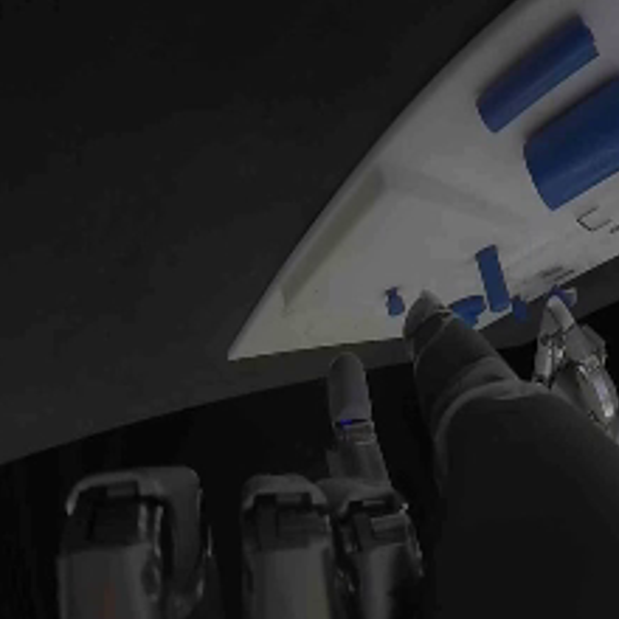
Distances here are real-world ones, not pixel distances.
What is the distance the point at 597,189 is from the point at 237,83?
19.7 centimetres

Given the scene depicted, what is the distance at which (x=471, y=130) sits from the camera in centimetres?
15.9

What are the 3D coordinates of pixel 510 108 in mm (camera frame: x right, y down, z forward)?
(71, -68, 131)

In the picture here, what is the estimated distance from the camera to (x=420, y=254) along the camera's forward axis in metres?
0.231

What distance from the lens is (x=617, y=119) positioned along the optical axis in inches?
4.84

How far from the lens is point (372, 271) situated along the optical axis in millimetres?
237

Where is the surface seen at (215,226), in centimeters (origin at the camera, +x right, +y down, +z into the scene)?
(-4.9, -3.5, 20.2)

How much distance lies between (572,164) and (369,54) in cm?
9.6

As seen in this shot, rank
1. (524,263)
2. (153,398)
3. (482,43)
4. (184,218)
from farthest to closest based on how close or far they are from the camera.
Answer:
(153,398) > (524,263) > (184,218) > (482,43)

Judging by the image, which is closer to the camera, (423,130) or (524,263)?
(423,130)

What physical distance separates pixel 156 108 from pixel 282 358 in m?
0.291

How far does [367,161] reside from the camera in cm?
17.4

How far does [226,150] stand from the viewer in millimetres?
163

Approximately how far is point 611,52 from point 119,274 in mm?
247

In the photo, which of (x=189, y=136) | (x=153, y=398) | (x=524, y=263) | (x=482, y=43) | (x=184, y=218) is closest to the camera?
(x=482, y=43)

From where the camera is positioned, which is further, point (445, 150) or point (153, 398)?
point (153, 398)

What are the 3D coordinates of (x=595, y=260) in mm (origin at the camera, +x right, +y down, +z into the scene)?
(299, -61, 336)

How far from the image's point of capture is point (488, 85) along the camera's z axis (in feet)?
0.450

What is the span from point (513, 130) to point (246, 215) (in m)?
0.134

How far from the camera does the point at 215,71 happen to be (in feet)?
0.428

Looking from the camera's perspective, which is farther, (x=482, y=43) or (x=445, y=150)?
(x=445, y=150)

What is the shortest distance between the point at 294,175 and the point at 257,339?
5.96 inches

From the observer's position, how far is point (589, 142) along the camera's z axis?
13.4 centimetres
